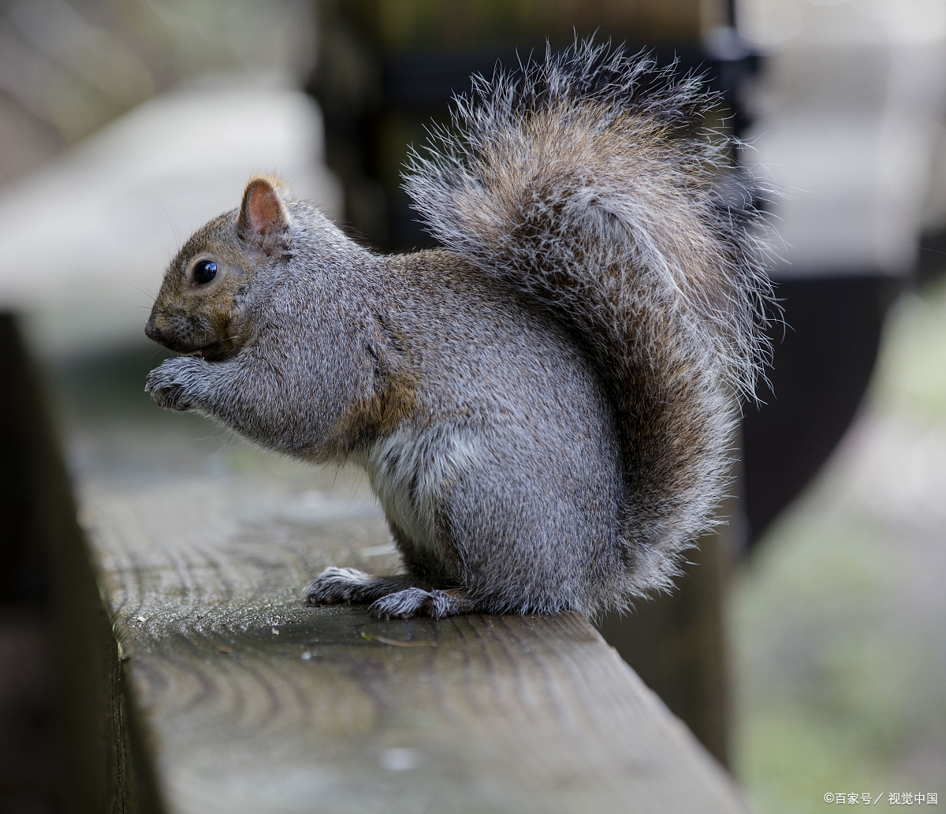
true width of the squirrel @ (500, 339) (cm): 22
